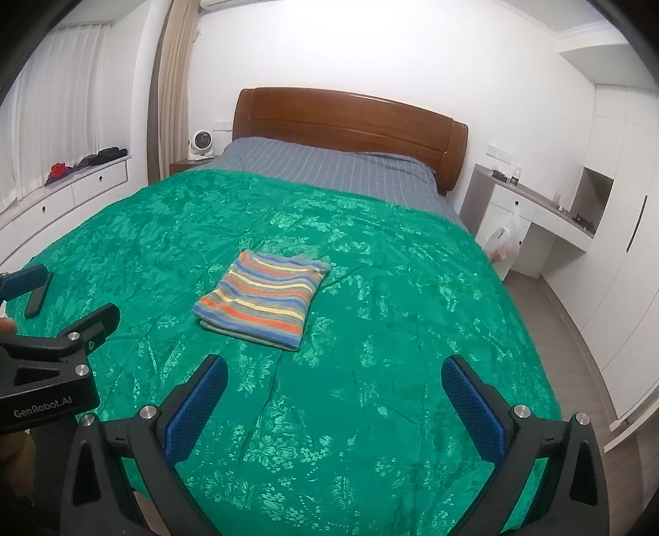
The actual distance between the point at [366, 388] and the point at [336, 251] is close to 39.6cm.
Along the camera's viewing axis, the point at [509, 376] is 39.2cm out.
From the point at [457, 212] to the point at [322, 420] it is 204.9cm.
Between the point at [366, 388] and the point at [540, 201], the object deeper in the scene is the point at [540, 201].
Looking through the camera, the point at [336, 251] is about 66.3cm away.
